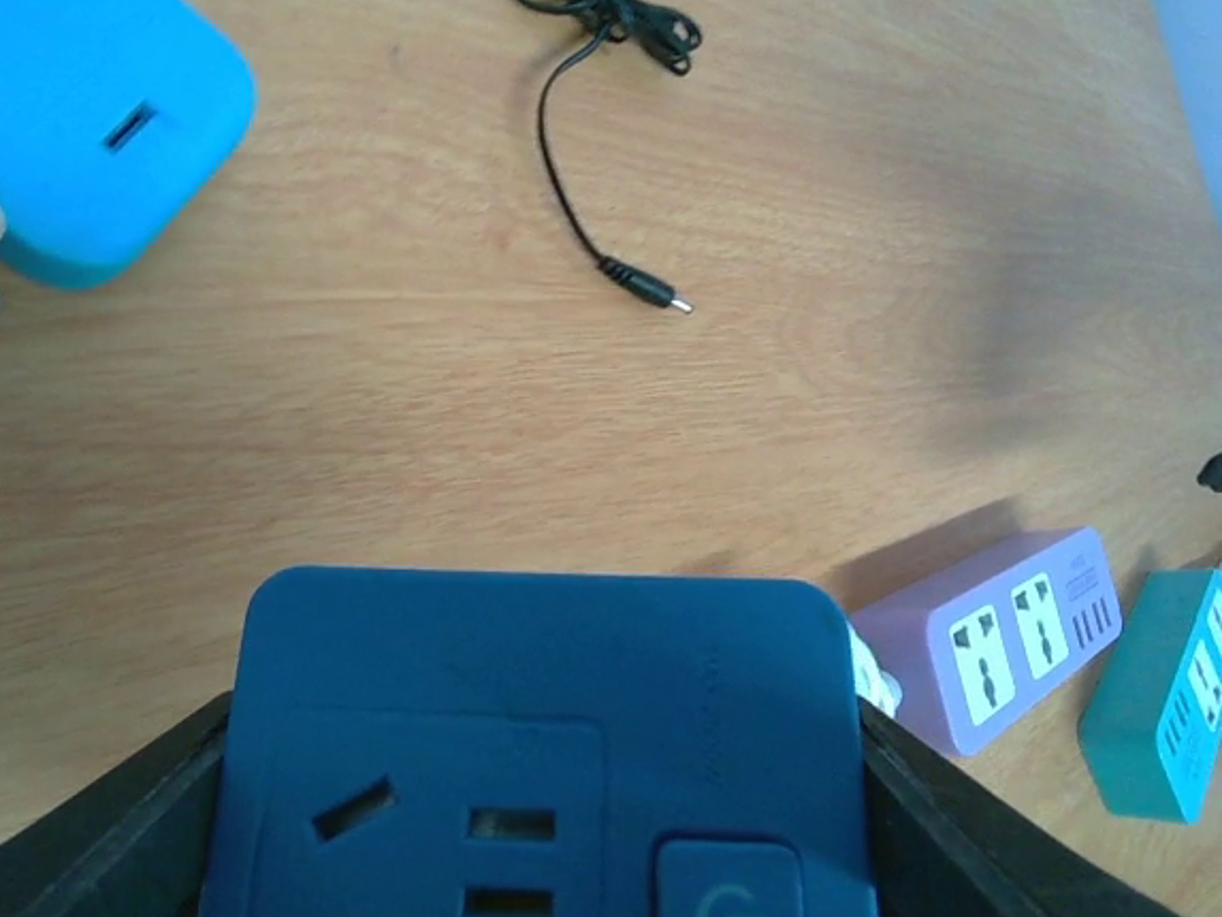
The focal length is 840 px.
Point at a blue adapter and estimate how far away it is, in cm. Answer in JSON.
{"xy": [485, 768], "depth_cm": 7.5}
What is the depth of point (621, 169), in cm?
27.1
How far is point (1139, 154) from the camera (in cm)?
63.0
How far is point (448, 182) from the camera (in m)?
0.228
